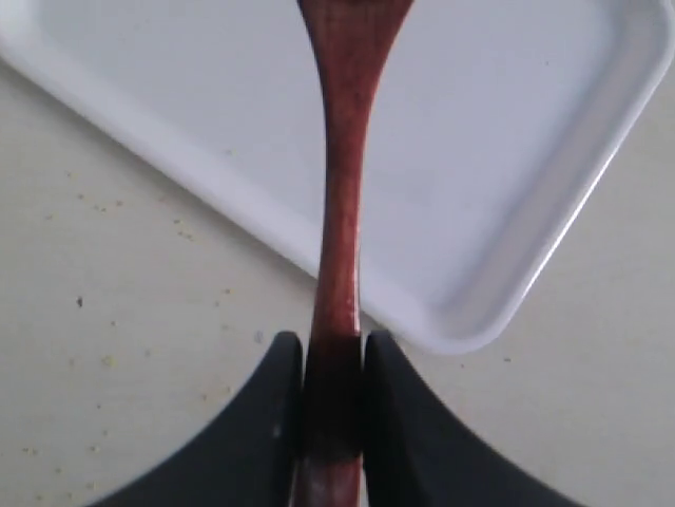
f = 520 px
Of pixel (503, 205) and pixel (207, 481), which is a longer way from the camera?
pixel (503, 205)
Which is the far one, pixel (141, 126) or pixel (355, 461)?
pixel (141, 126)
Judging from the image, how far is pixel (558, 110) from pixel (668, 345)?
about 11.8 cm
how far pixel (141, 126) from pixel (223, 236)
about 5.7 cm
